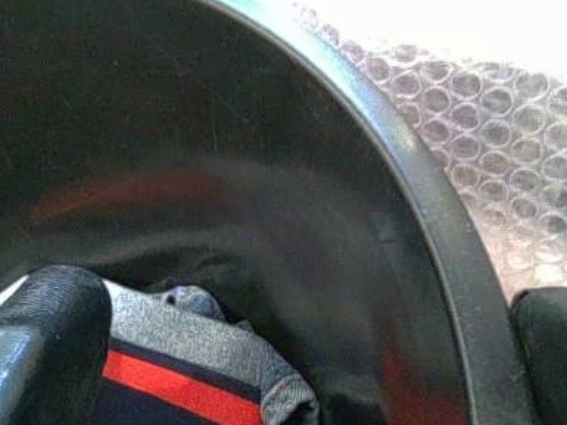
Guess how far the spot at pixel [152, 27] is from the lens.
0.163 meters.

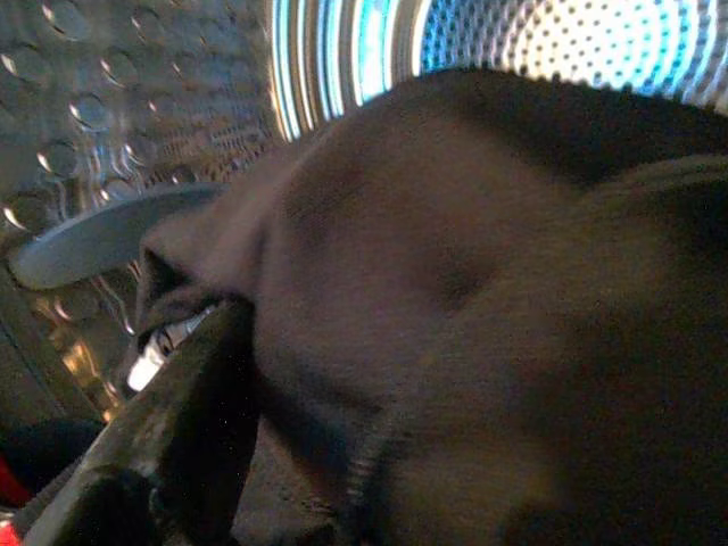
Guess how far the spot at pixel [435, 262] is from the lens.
0.066 meters.

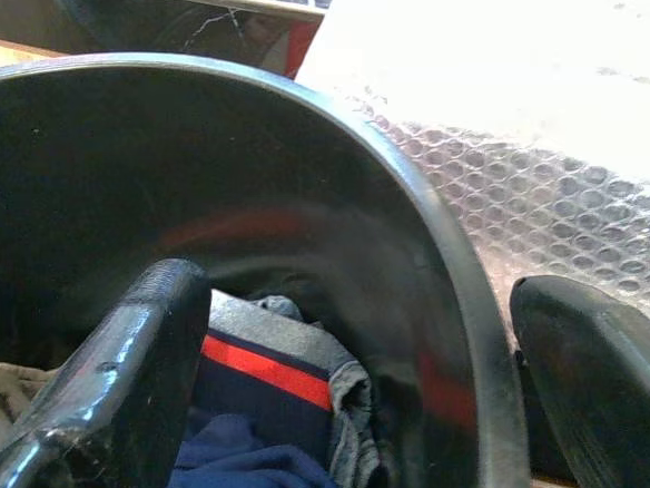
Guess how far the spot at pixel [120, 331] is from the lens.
0.067 meters.

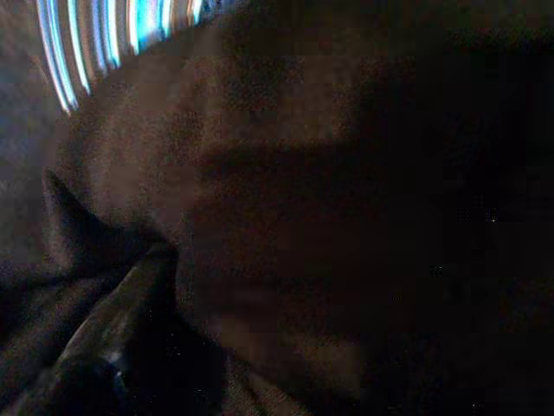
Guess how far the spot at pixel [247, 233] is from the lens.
0.061 meters.

